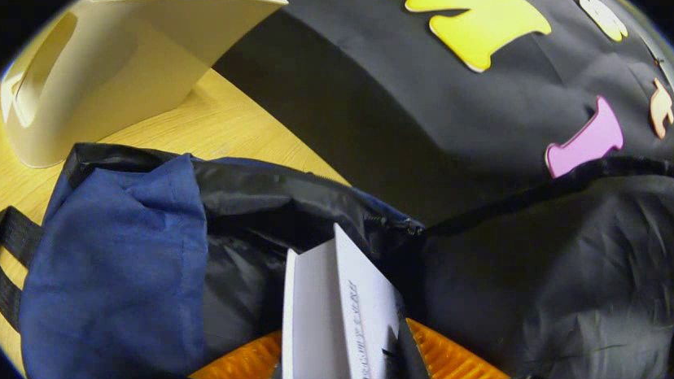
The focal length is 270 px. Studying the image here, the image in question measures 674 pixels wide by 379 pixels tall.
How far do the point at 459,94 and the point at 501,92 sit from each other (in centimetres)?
8.0

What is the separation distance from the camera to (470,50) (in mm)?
326

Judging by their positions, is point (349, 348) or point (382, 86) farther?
point (382, 86)

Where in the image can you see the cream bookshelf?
(107, 66)

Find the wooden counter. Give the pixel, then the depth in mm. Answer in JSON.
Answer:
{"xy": [197, 124], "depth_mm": 265}

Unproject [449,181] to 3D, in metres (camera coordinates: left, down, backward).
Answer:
(-0.202, -0.020, -0.434)

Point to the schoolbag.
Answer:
[115, 286]

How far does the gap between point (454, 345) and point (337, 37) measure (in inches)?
17.74

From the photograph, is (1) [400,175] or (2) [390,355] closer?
(2) [390,355]

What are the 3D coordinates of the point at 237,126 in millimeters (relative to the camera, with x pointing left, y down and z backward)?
(137, -101, -327)

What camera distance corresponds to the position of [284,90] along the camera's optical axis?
0.400 meters

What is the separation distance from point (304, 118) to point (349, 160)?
115 millimetres

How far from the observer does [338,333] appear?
0.084 metres

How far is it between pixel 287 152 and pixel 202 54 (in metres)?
0.216

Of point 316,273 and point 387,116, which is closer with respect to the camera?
point 316,273

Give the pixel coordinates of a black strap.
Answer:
(2, 261)

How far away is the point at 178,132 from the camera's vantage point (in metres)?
0.232

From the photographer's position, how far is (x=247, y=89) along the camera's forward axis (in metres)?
0.402

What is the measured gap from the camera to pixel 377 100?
1.275ft

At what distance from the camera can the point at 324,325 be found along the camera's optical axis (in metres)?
0.091

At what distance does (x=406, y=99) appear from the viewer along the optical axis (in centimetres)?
37.9
